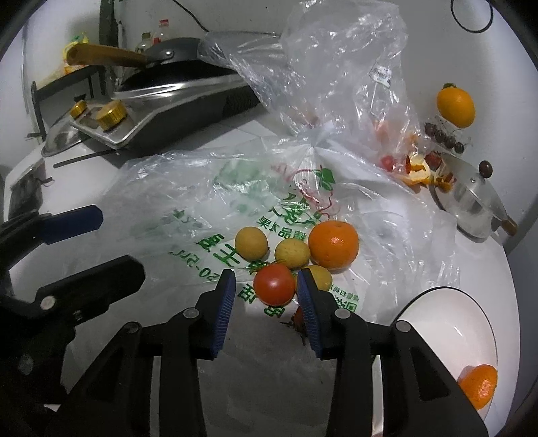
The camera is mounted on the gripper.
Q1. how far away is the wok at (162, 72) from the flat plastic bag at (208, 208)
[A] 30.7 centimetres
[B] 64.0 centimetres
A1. A

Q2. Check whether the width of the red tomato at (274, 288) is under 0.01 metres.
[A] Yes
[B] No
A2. B

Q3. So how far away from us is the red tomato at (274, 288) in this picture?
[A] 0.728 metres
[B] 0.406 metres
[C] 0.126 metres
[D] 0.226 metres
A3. C

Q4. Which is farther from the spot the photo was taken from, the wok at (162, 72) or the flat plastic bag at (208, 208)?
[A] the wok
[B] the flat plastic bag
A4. A

